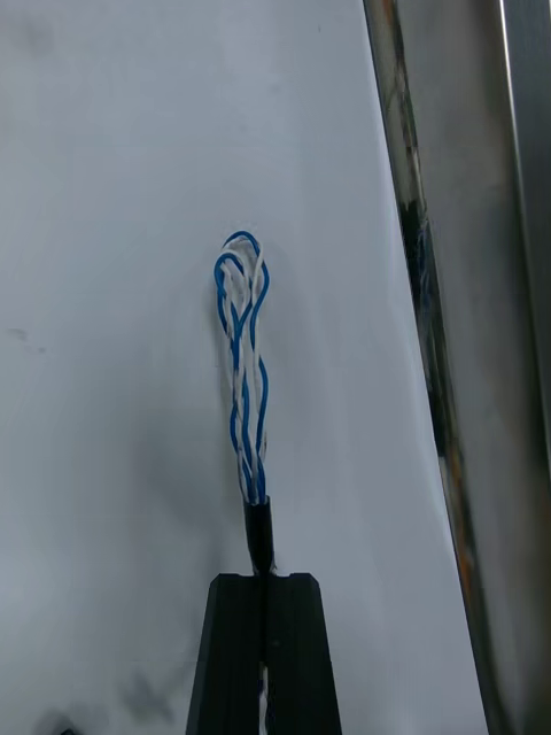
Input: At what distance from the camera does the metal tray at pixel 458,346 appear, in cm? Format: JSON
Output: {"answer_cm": 11.6}
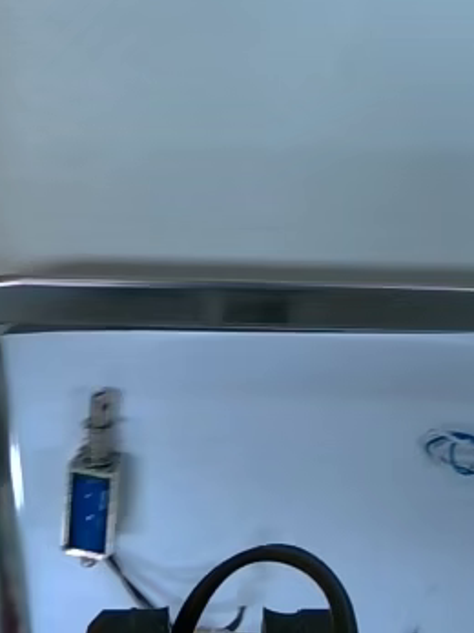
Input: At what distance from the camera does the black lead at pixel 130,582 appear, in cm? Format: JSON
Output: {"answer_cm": 24.2}
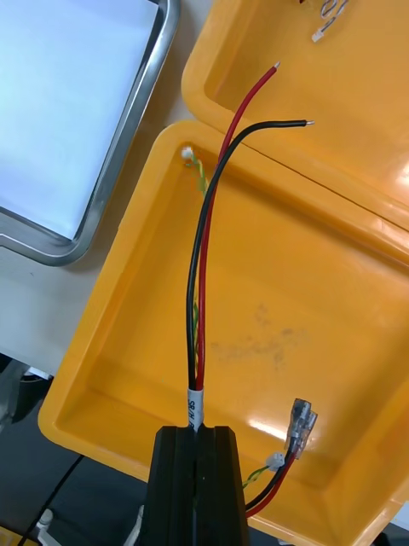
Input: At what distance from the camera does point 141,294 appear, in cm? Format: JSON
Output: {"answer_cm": 33.7}
